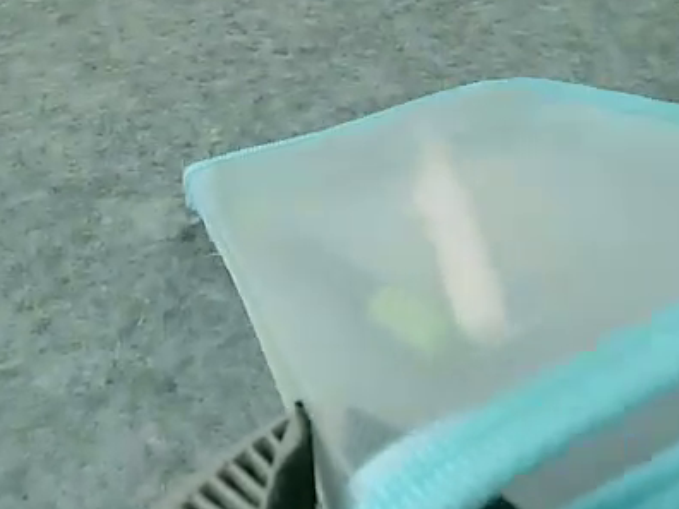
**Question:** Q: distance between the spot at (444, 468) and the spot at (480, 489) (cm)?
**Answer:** roughly 0.5 cm

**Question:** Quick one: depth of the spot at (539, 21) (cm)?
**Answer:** roughly 30.0 cm

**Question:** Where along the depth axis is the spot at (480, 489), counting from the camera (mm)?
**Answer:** roughly 91 mm

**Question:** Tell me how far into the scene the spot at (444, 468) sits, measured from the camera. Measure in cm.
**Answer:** roughly 9.3 cm

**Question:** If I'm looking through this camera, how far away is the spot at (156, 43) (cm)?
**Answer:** roughly 31.3 cm

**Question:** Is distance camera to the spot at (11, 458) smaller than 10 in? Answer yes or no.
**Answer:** yes

